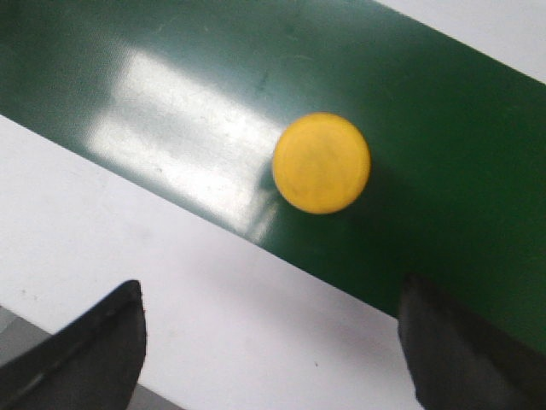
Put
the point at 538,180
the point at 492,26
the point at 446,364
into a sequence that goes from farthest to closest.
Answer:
the point at 492,26
the point at 538,180
the point at 446,364

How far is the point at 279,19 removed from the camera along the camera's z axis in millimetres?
230

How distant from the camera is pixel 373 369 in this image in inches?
12.19

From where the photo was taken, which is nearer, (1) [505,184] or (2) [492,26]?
(1) [505,184]

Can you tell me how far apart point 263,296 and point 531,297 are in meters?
0.170

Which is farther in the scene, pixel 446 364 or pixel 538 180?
pixel 538 180

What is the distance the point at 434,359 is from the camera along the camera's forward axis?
0.095 m

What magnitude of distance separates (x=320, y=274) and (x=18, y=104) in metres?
0.198

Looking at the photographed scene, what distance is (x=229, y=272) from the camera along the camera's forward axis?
31.3 cm

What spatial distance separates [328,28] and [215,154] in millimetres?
92

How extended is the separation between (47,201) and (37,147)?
0.133 feet

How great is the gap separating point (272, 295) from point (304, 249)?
0.088 metres

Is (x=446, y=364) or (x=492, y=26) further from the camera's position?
(x=492, y=26)

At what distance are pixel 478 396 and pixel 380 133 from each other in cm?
17.1

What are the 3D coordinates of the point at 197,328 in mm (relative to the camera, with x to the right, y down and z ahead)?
(-55, 100, 318)

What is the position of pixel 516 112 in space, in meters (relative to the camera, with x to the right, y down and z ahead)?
(0.131, -0.044, 0.225)

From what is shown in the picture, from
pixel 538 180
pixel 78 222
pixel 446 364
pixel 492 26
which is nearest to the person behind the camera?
pixel 446 364

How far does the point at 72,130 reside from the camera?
0.242 meters

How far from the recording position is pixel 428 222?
0.763 feet

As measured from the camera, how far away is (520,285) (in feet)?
0.761

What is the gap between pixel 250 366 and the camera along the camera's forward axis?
12.47 inches

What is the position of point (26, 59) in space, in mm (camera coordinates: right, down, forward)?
(-138, -77, 241)

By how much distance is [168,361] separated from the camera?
321 millimetres
